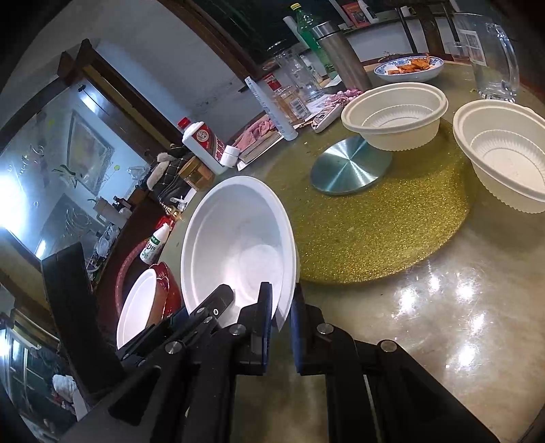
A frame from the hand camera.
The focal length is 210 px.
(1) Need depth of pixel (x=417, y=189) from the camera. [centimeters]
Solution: 17.8 cm.
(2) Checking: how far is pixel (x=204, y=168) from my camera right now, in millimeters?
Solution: 521 mm.
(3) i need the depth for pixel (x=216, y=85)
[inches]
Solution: 53.7 in.
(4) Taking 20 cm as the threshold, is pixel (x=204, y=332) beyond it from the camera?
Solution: No.
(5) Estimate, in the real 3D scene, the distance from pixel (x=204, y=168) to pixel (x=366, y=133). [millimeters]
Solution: 445 mm.
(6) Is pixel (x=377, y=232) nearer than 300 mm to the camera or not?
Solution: Yes.
